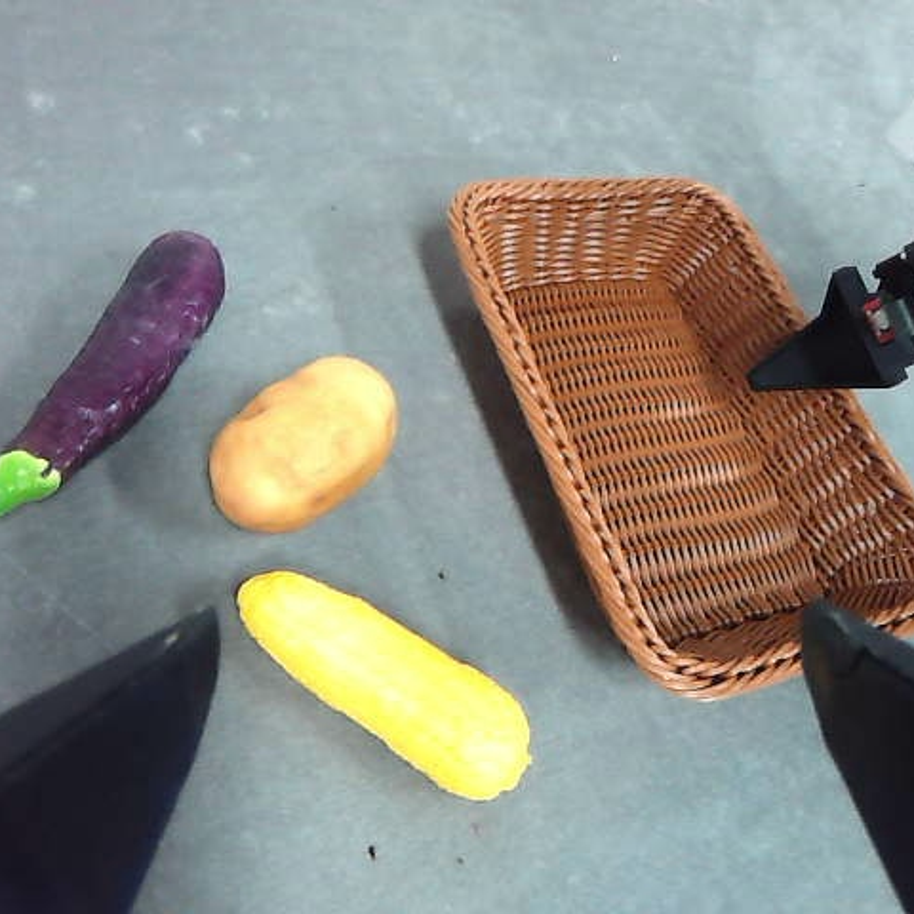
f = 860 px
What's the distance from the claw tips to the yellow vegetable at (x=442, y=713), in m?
0.215
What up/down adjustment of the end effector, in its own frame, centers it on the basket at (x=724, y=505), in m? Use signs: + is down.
0.120
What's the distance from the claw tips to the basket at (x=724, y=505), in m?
0.365
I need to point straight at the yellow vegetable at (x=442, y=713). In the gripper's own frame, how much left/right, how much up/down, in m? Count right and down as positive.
(-0.027, 0.137)
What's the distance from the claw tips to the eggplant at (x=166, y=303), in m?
0.328
